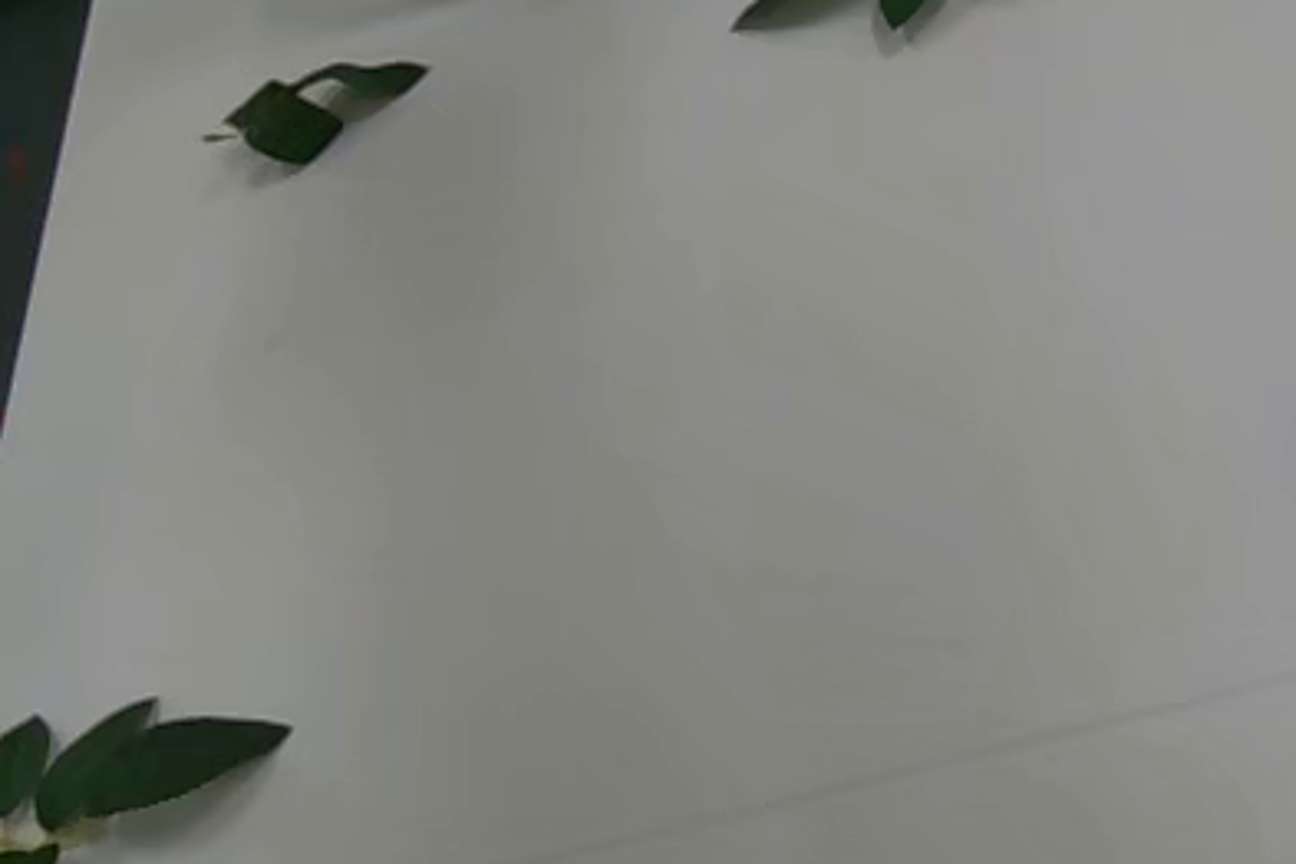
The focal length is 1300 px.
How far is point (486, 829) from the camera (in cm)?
43.2
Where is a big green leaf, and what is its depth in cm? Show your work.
Location: (166, 763)
Endpoints: (86, 793), (264, 722)
Size in pixels = √((264 - 86)² + (793 - 722)²) = 192 px
Actual size ≈ 7.2 cm
Depth = focal length · actual size / size in pixels = 1300 · 7.2 / 192 = 48.8 cm
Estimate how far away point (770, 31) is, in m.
0.609
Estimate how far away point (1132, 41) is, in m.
0.541
